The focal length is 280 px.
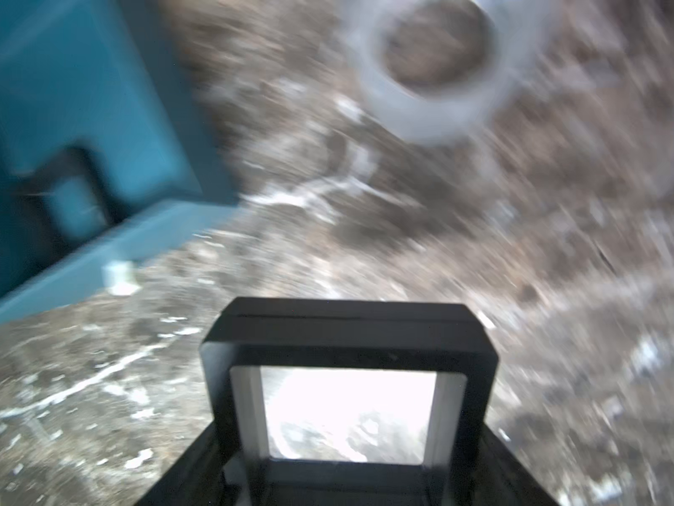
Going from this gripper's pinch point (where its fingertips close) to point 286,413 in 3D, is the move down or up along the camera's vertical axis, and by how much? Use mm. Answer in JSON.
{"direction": "down", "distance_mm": 69}

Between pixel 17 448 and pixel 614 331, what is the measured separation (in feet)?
1.758

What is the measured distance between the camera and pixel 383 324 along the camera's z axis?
7.2 centimetres

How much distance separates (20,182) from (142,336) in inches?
6.18

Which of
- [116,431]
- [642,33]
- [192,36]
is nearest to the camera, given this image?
[642,33]

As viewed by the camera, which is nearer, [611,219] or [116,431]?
[611,219]

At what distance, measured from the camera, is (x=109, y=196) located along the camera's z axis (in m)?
0.239

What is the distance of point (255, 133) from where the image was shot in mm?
215

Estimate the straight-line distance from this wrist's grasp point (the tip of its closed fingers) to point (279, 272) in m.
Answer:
0.140

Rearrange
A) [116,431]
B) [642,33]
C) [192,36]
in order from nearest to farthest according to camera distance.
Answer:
[642,33]
[192,36]
[116,431]

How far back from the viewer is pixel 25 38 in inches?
9.43

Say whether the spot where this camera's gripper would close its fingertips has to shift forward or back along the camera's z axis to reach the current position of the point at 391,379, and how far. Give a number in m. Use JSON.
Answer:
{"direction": "forward", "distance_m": 0.116}

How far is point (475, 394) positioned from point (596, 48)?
8.56 inches

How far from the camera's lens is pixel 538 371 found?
190mm

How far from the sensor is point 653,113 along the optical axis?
16.7 cm

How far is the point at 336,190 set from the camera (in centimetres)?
20.7

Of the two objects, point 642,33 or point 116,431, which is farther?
point 116,431

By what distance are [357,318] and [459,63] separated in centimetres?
18.4

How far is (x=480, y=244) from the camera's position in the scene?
0.191 m

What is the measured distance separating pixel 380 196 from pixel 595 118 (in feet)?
0.449

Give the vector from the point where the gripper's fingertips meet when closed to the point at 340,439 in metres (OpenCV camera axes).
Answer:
(0.000, 0.085, 0.128)

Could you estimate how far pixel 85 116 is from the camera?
239 millimetres

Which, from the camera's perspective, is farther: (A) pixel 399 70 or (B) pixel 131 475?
(B) pixel 131 475

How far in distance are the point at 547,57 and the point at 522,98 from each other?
0.083 feet

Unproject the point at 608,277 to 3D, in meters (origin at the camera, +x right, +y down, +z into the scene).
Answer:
(0.175, 0.015, 0.177)

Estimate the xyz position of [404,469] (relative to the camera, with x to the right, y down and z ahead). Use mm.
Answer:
(22, 65, 89)

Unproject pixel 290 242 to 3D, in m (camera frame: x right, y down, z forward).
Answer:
(-0.036, -0.007, 0.217)
